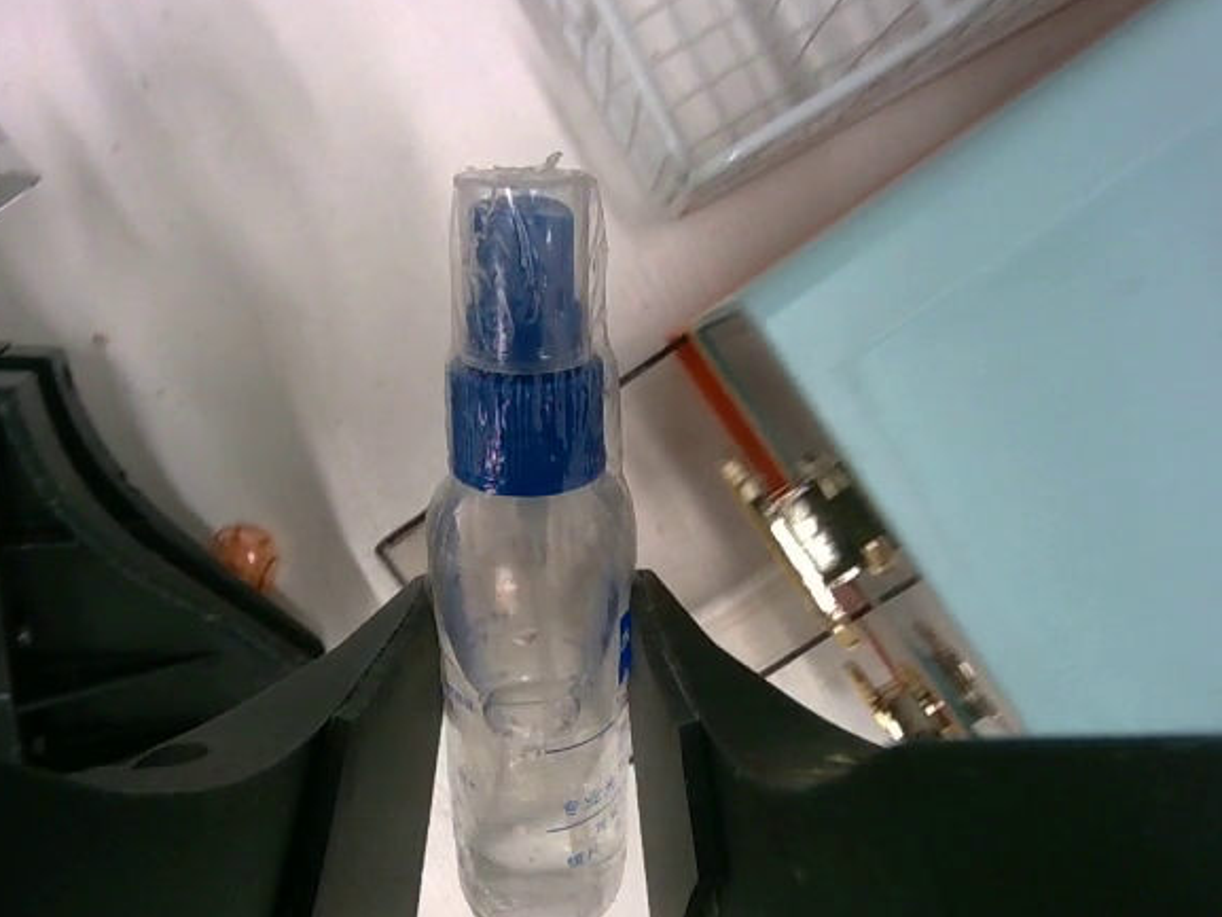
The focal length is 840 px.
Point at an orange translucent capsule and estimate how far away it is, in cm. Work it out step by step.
Position in the image: (246, 547)
Edge pixels: (219, 531), (277, 570)
Size in the image = sqrt((277 - 219)^2 + (570 - 531)^2) = 70 px
Actual size: about 2.2 cm
Depth = focal length * actual size / size in the image = 840 * 2.2 / 70 = 26.4 cm
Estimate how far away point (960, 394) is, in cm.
11.0
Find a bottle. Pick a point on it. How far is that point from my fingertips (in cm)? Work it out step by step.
Where the fingertips would meet: at (538, 593), depth: about 14.9 cm
Bottle: at (532, 511), depth: about 11.9 cm
Forward = object depth - fingertip depth = 11.9 - 14.9 = -3.0 cm
Right of the fingertips: about 0.0 cm
Down from the fingertips: about -1.5 cm
Distance = sqrt(forward^2 + right^2 + down^2) = sqrt((-3.0)^2 + 0.0^2 + (-1.5)^2) = 3.4 cm
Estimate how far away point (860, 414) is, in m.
0.109
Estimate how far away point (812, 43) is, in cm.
24.0
